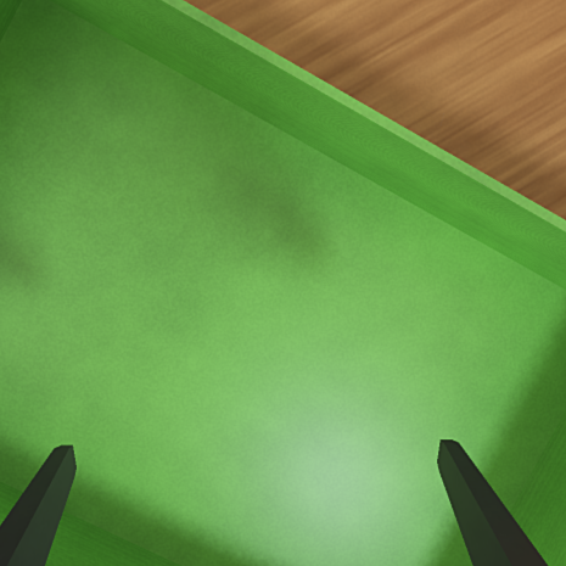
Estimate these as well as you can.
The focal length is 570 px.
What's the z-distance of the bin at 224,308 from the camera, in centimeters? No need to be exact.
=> roughly 16 centimeters
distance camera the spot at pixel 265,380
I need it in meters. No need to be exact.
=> roughly 0.16 meters
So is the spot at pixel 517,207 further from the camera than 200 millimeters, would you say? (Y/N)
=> N
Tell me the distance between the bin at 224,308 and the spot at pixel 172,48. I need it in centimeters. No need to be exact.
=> roughly 7 centimeters
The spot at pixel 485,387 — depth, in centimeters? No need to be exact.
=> roughly 17 centimeters
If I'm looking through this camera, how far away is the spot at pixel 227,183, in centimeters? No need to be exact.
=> roughly 16 centimeters
